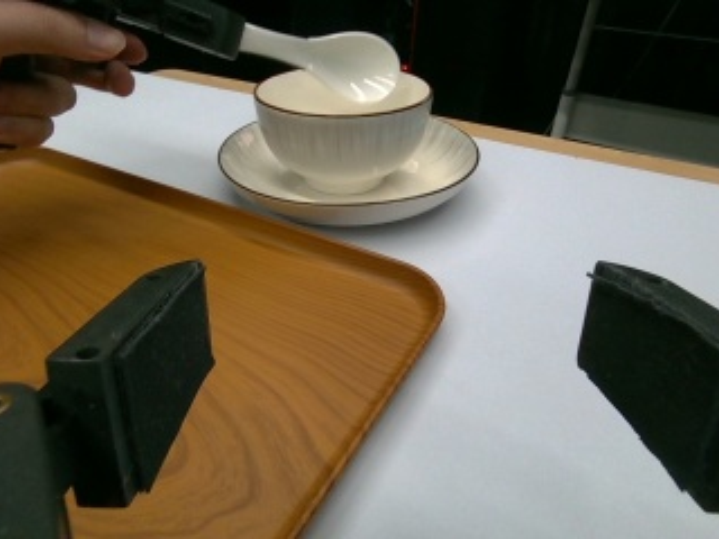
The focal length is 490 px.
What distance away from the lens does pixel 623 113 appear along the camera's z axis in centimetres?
104.4

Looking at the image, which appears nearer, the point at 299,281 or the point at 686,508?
the point at 686,508

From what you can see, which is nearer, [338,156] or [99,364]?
[99,364]

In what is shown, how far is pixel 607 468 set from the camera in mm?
185

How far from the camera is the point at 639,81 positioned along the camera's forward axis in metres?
0.996

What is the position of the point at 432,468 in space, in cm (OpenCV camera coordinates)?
(2.7, 7.4, 18.2)

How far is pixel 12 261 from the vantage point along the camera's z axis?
0.887 ft

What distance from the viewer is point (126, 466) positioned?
6.9 cm

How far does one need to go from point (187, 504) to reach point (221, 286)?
11.8cm

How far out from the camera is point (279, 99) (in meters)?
0.333

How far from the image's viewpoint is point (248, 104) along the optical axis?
482 mm

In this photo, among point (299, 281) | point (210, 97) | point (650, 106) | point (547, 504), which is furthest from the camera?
point (650, 106)

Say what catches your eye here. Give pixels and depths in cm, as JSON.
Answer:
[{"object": "spoon", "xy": [356, 61], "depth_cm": 33.0}]

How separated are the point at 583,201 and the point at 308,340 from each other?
23.0 centimetres

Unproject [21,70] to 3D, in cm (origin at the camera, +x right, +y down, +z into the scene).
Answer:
(-17.3, -10.2, 24.6)

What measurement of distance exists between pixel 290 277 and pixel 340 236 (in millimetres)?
49

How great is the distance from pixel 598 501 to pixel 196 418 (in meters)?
0.153

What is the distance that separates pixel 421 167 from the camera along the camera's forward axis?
354 mm
